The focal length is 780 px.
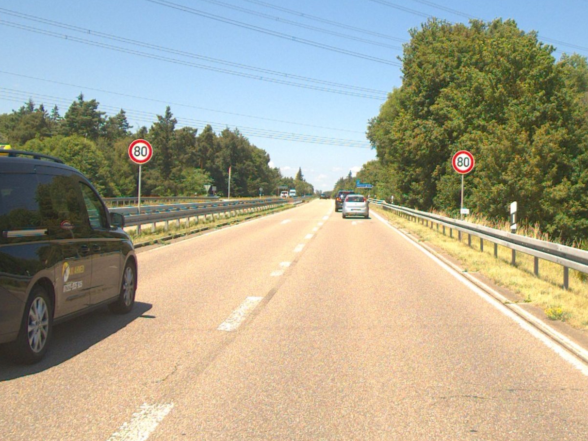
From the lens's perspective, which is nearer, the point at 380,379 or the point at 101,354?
the point at 380,379

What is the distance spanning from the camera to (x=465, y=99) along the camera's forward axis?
42.8 m

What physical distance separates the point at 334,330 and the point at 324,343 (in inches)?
31.0

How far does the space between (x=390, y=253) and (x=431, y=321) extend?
435 inches

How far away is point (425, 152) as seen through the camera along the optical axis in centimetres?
5016

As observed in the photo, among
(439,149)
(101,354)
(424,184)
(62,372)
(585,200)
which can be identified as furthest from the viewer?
(424,184)

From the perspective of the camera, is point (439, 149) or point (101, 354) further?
point (439, 149)

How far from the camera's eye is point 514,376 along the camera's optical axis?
6676 millimetres

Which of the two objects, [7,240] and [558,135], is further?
[558,135]

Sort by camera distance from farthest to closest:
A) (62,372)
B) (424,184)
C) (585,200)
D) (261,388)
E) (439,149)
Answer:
(424,184)
(439,149)
(585,200)
(62,372)
(261,388)

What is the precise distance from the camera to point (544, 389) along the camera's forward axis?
6208 millimetres

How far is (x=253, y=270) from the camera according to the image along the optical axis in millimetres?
15877

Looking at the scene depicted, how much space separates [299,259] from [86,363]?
11.5 meters

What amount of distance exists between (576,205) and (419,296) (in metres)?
26.5

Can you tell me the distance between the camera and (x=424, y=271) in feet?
51.5

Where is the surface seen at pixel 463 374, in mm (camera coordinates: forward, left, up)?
(6687, -1456, -1267)

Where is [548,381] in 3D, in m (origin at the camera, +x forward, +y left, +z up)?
(6.43, -2.13, -1.29)

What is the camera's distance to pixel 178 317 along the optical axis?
32.6 feet

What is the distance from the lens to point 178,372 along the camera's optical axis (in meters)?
6.91

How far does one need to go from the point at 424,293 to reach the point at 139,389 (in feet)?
22.1

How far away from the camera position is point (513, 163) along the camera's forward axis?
113 ft

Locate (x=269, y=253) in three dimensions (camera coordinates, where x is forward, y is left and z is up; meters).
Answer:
(20.20, 0.62, -0.82)

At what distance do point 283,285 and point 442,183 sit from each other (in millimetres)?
32643
